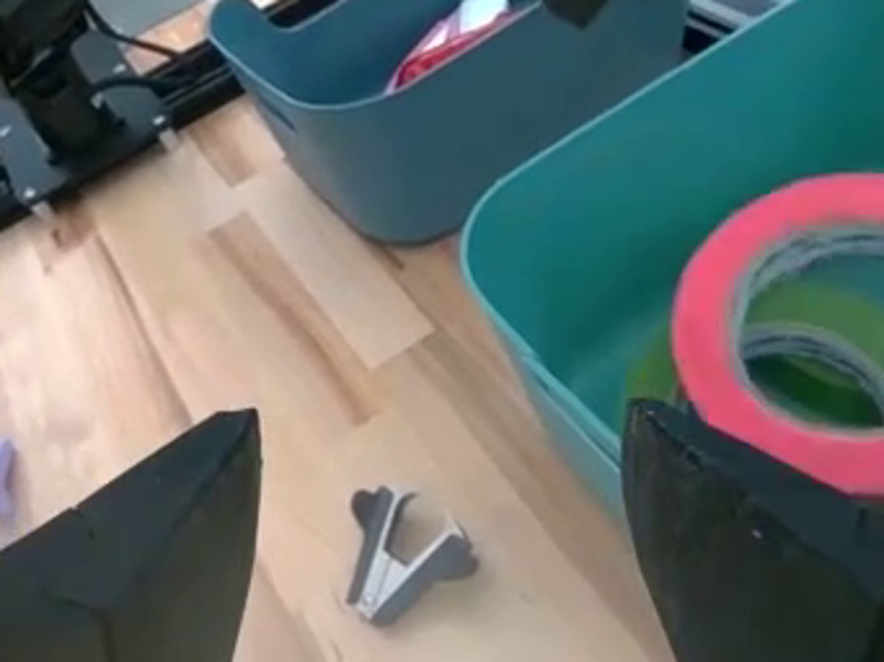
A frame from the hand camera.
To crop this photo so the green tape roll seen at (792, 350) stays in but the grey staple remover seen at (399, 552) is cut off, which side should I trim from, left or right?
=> left
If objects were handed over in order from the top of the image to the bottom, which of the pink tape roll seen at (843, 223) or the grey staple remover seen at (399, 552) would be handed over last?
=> the grey staple remover
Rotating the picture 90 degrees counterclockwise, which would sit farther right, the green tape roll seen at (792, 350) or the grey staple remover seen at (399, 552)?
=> the grey staple remover
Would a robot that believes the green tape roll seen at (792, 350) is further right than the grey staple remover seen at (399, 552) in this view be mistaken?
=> no
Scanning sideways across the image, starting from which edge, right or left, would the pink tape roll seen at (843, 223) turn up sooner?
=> right
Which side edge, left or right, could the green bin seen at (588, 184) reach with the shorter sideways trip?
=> right
